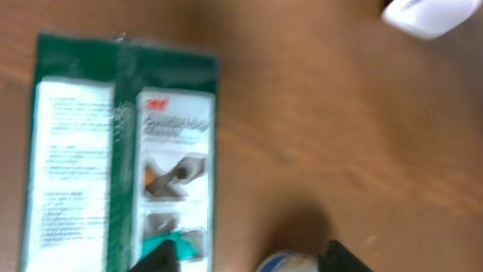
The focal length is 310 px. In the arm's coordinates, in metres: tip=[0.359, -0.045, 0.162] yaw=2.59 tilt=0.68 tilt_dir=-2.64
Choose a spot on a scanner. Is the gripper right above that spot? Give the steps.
Scanner: at (436, 3)
Going straight down, the gripper lands at: (172, 211)
Offset right in the picture: about 0.260 m
Offset up in the picture: about 0.215 m
Picture right, in the arm's axes = (cos(yaw), sin(yaw)) = (cos(2.59), sin(2.59)) = (-0.852, 0.524)
Picture up, in the arm's axes = (-sin(yaw), cos(yaw)) = (-0.524, -0.852)
Move = offset right * picture right + offset up * picture up = 0.260 * (-0.852, 0.524) + 0.215 * (-0.524, -0.852) = (-0.334, -0.047) m
Target = tip + move = (0.359, -0.045) + (-0.334, -0.047) = (0.025, -0.092) m
Distance to move = sqrt((-0.334)^2 + (-0.047)^2) = 0.337 m
Lined up (within 0.02 m)? 0.337 >= 0.02, so no
